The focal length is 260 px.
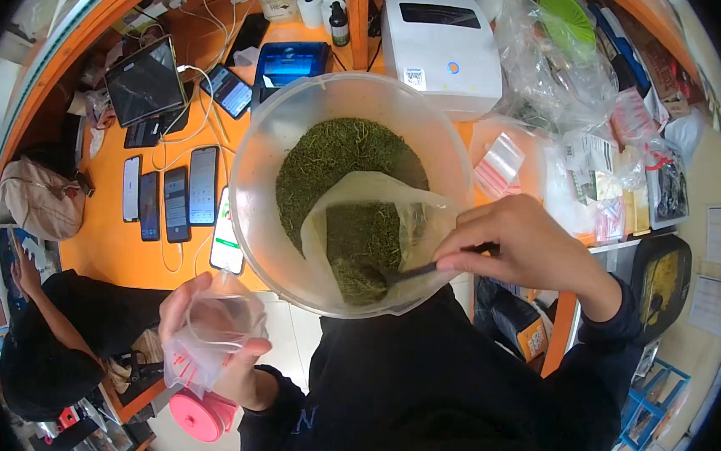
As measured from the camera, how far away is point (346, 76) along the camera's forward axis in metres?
0.240

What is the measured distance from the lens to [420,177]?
1.166 feet

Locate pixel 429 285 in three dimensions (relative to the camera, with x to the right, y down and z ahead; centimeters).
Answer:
(6.4, 5.5, 23.2)

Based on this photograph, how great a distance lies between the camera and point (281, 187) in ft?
1.146

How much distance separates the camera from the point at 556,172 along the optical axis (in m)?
0.422

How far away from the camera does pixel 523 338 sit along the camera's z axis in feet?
2.536

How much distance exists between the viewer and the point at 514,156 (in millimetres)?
449

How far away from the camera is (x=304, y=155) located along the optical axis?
1.132ft

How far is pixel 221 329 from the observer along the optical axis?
16.2 cm

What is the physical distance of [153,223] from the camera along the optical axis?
0.470 metres

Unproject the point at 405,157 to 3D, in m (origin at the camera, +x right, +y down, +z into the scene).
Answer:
(0.063, -0.095, 0.357)
